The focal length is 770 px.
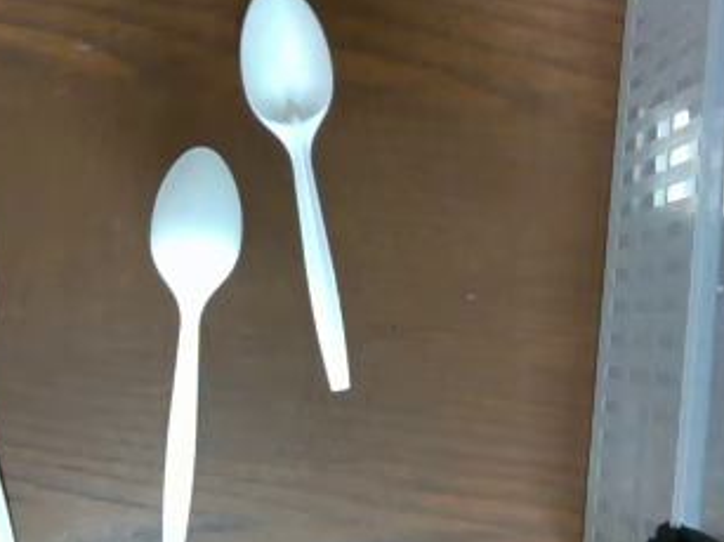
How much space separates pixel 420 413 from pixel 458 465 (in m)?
0.027

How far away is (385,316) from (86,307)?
125mm

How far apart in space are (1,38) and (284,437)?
0.669 ft

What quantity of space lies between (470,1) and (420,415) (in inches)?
7.12

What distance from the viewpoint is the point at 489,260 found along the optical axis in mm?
337

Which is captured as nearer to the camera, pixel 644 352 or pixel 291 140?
pixel 644 352

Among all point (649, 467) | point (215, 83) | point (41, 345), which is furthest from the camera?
point (215, 83)

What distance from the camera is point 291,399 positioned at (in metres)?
0.317

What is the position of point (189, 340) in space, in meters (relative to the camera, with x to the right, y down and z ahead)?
(-0.072, 0.029, 0.311)

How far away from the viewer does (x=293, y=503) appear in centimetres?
31.4

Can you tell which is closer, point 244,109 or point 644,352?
point 644,352

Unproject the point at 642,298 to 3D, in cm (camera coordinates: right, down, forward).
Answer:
(10.6, 1.1, 30.6)

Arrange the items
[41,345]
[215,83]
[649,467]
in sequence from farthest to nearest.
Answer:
[215,83], [41,345], [649,467]

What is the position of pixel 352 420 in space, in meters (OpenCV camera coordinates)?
(-0.005, 0.063, 0.321)

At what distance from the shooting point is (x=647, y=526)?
27.7cm

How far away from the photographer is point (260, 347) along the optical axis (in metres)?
0.316

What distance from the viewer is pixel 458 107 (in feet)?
1.113

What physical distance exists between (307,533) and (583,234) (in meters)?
0.174

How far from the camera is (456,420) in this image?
0.329 m

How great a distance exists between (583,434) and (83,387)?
8.36 inches

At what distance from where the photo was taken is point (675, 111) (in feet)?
0.970

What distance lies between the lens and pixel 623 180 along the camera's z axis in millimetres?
337
